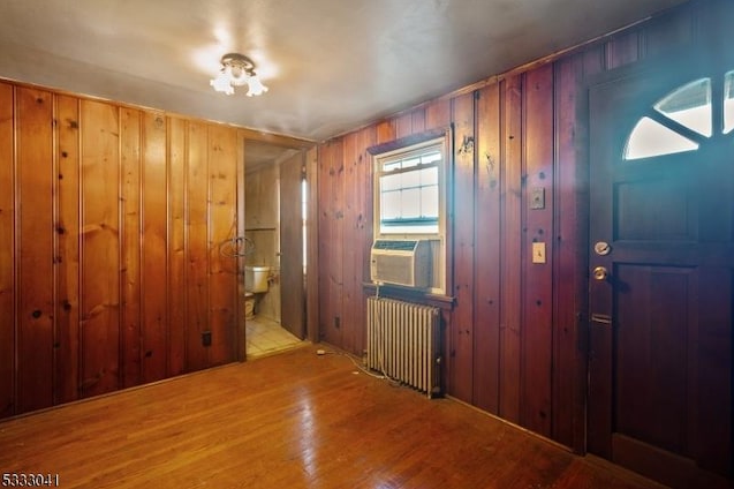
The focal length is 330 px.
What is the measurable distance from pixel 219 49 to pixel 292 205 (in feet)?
7.20

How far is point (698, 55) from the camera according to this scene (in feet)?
4.82

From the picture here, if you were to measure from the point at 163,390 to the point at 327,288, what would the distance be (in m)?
1.72

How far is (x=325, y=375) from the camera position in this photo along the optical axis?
9.50 feet

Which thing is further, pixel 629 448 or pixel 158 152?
pixel 158 152

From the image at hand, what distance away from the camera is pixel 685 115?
155cm

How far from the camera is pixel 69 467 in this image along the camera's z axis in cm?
175

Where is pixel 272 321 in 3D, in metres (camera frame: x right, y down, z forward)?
(-1.35, 1.09, 4.72)

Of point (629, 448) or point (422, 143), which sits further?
point (422, 143)

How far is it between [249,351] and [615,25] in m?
3.81

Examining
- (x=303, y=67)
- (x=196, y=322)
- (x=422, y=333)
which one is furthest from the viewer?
(x=196, y=322)

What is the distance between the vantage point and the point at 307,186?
376cm

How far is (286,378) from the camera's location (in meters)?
2.83

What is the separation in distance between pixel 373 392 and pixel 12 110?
320 cm

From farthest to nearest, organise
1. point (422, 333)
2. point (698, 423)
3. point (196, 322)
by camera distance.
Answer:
point (196, 322), point (422, 333), point (698, 423)

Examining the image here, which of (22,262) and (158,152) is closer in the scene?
(22,262)

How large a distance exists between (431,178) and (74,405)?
10.3 ft

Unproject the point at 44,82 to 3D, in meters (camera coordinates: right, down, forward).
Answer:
(-2.17, -1.09, 2.23)

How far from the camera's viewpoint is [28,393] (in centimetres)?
229

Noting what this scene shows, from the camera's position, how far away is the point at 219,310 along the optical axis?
10.2 feet

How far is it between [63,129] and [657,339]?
12.8 feet

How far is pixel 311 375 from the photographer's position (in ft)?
9.51

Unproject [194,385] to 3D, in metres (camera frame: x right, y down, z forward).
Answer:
(-1.42, 1.16, 2.73)
